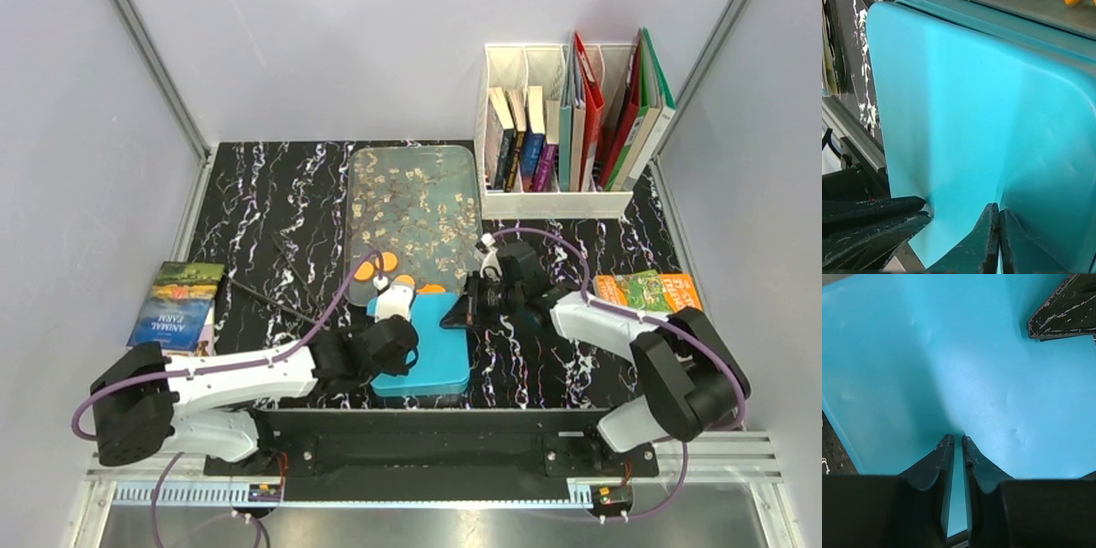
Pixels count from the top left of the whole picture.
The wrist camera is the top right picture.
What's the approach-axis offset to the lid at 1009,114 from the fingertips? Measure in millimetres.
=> 17 millimetres.
